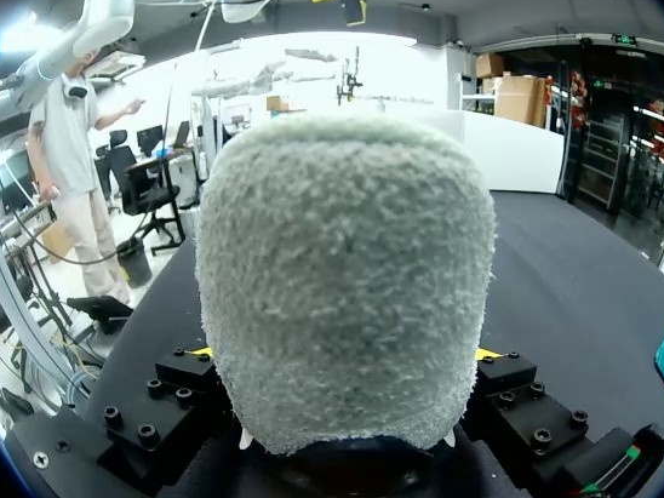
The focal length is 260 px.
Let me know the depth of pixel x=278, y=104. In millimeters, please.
Around 3620 mm.
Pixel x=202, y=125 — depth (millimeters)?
Around 1734 mm.
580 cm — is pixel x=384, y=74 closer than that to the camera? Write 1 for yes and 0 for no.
1
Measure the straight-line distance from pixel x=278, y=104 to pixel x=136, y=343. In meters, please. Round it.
Around 4.29 m.
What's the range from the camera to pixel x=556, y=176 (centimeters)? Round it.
Around 40 cm.
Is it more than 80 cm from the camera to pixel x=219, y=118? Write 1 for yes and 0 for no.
1
